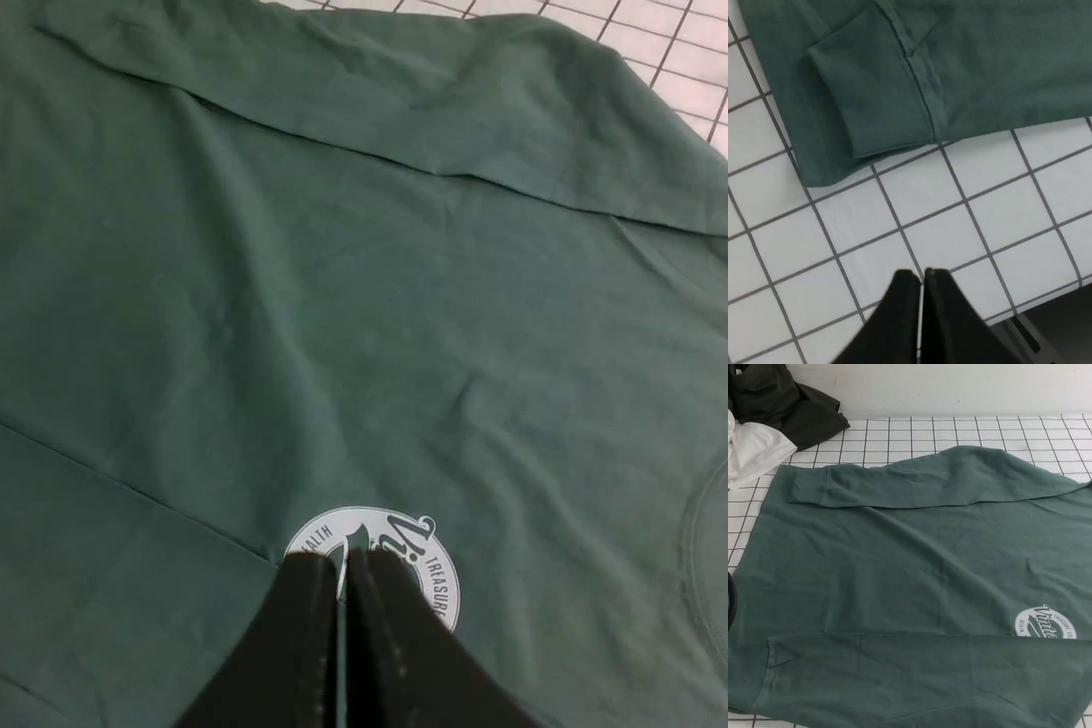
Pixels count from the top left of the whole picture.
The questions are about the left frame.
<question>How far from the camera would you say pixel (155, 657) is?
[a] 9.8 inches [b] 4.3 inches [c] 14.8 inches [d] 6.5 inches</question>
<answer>[c]</answer>
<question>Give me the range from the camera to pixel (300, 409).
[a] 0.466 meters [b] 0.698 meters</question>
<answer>[a]</answer>
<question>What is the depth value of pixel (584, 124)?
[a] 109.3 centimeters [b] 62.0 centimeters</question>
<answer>[b]</answer>
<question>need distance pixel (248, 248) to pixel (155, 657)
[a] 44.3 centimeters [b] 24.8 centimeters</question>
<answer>[b]</answer>
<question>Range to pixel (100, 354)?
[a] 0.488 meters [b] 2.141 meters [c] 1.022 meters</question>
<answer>[a]</answer>
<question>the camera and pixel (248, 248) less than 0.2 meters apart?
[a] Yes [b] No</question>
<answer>[b]</answer>
